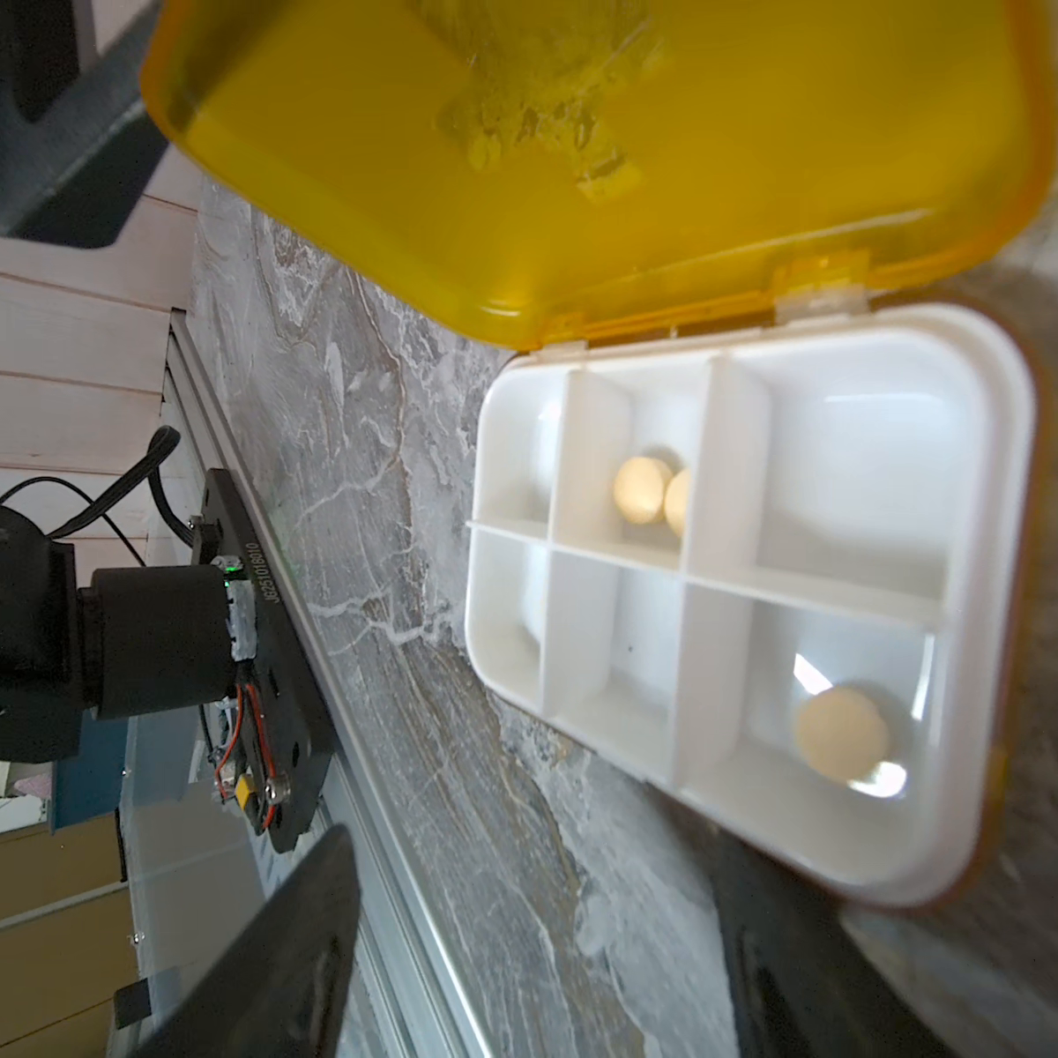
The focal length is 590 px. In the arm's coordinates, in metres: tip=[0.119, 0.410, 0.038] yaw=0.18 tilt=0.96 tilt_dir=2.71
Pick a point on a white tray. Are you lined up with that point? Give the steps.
White tray: at (852, 431)
Spot straight below the gripper: (652, 812)
Error right in the image ≈ 0.040 m
Error up in the image ≈ 0.061 m
Image right, in the arm's axes = (cos(yaw), sin(yaw)) = (cos(0.18), sin(0.18)) = (0.984, 0.179)
Image up, in the arm's axes = (-sin(yaw), cos(yaw)) = (-0.179, 0.984)
Move = error right · image right + error up · image up = 0.040 · (0.984, 0.179) + 0.061 · (-0.179, 0.984) = (0.028, 0.067) m
New position = tip + move = (0.119, 0.410) + (0.028, 0.067) = (0.147, 0.477) m
Distance to move = √(0.028² + 0.067²) = 0.073 m
Lined up (within 0.02 m)? 0.073 ≥ 0.02, so no
